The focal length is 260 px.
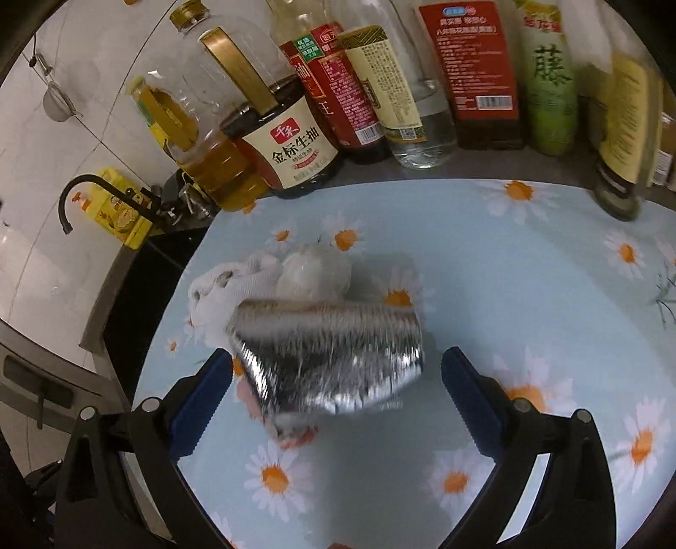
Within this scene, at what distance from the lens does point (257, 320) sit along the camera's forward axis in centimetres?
9.9

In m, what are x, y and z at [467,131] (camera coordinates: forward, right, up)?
(0.178, 0.116, 0.131)

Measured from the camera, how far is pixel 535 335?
110 millimetres

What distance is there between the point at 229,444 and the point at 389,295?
16.9cm

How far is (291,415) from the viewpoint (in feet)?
0.301

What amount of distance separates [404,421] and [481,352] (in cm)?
5.7

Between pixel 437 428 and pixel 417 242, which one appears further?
pixel 417 242

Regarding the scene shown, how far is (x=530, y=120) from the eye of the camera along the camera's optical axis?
0.142 meters

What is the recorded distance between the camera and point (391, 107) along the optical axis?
16.0cm

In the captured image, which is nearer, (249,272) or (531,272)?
(531,272)

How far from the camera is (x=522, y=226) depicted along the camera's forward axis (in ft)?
0.466

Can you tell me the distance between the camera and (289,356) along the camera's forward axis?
9.3cm

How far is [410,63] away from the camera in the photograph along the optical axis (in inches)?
5.04

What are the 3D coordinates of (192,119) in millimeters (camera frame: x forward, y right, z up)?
(222, -165, 186)

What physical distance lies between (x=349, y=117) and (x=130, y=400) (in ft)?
1.501

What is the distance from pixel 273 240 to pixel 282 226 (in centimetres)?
1.8

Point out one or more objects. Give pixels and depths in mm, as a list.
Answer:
- foil wad [334, 359]: 94 mm

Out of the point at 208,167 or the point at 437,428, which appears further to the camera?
the point at 208,167
